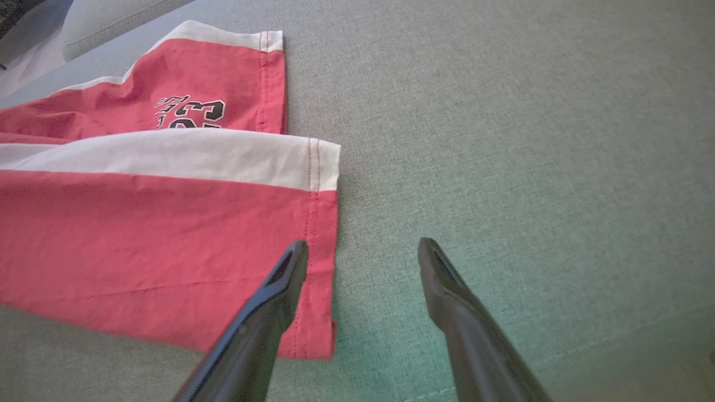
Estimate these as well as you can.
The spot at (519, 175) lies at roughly 16.3 centimeters from the camera.
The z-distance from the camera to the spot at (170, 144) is 16.0 centimeters.
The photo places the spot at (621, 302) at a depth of 13.9 centimeters.
